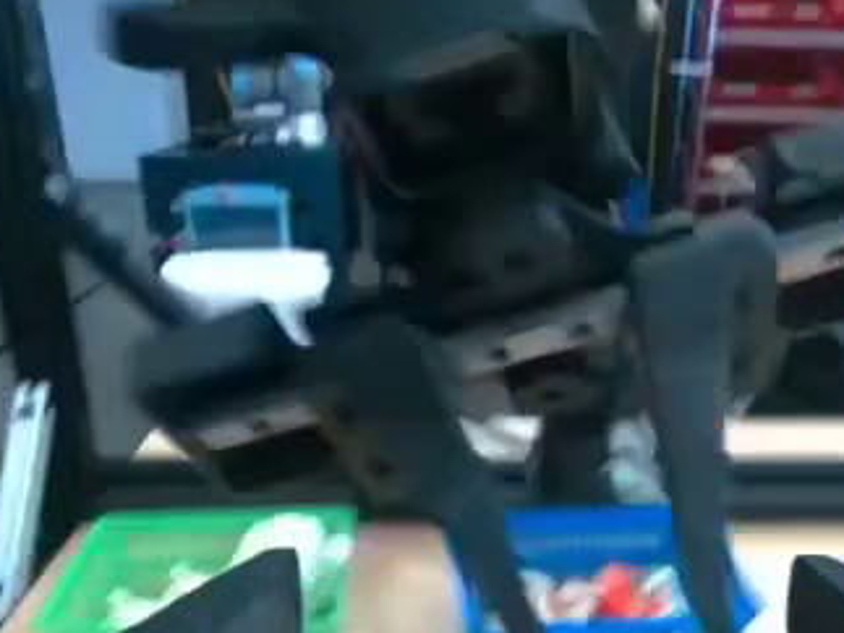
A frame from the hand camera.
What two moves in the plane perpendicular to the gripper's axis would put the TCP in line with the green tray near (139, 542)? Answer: Left by 8.1 inches, down by 6.9 inches.
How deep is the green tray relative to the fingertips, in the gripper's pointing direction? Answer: About 14.0 inches.
